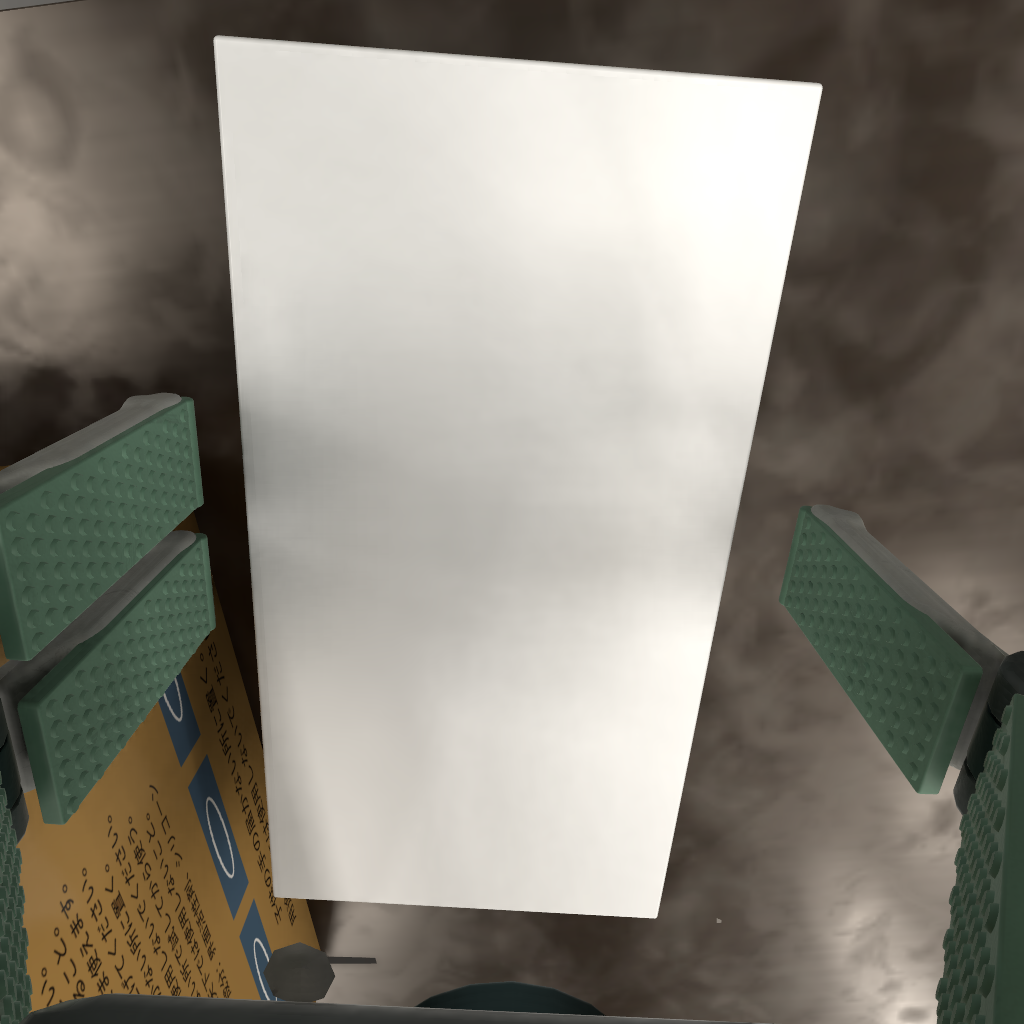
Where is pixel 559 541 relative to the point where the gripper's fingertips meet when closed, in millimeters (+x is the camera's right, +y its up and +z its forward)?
(15, 2, 10)

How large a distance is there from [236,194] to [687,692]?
16.2cm

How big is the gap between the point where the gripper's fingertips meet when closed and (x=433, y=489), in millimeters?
22

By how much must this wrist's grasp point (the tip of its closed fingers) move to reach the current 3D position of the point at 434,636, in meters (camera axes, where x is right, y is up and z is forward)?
(-0.017, -0.023, 0.020)

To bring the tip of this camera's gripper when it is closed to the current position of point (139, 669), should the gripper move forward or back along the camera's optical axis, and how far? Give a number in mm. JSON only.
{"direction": "back", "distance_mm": 21}

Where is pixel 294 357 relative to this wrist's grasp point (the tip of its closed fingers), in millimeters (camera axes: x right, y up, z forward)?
(-46, 44, -7)

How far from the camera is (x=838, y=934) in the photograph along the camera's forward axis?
0.349m

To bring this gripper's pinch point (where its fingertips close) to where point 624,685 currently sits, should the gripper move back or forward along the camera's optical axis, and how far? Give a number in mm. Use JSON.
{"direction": "forward", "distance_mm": 26}

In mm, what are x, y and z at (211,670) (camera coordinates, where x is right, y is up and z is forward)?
(-108, -57, 271)

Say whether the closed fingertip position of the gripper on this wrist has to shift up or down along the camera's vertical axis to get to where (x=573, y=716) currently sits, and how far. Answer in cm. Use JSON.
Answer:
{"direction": "down", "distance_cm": 4.7}

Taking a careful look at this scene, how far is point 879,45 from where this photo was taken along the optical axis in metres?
0.214

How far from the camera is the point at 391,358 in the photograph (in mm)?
168

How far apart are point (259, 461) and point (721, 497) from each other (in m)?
0.111

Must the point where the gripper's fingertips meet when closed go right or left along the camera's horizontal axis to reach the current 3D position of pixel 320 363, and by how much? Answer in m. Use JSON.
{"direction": "left", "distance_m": 0.040}

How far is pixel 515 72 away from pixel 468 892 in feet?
0.721

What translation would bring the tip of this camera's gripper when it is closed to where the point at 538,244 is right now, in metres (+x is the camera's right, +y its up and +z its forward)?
(0.009, 0.066, -0.017)

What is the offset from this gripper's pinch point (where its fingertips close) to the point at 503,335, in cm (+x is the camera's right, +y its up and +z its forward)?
(0.1, 4.8, -0.9)

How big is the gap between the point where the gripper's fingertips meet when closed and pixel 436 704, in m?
0.054

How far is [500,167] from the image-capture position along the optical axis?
15.3 cm

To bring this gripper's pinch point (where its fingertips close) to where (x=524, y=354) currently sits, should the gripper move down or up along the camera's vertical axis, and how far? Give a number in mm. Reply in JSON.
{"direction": "up", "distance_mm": 44}
